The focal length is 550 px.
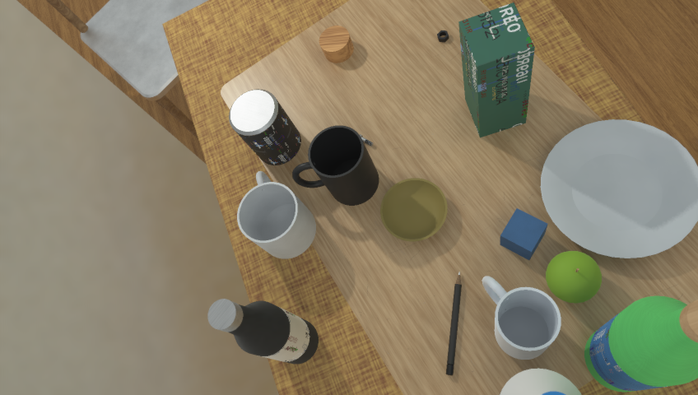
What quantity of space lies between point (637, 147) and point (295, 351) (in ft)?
1.690

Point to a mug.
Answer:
[275,217]

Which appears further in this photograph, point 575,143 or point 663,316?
point 575,143

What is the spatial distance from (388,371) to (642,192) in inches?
15.71

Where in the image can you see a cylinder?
(336, 44)

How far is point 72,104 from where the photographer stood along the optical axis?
909 mm

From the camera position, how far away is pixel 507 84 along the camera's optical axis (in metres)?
0.673

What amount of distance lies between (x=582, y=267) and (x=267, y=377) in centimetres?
78.1

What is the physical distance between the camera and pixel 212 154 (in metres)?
0.889

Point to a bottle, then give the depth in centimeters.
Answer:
[266,330], 59.1 centimeters

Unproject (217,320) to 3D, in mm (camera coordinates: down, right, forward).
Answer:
(120, -128, 535)

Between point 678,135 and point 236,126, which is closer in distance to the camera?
point 236,126

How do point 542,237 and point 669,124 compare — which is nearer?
point 542,237

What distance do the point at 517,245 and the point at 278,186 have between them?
32.2cm

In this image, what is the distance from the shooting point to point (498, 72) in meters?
0.646

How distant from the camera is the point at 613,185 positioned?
0.715 m

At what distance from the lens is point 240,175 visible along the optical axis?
862 mm

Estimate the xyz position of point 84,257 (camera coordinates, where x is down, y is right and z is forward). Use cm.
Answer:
(8.1, -36.0, 74.5)

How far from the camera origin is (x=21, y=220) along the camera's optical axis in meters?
0.656

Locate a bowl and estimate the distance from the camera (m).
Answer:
[413,209], 0.769 m

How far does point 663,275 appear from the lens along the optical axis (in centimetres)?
66.7
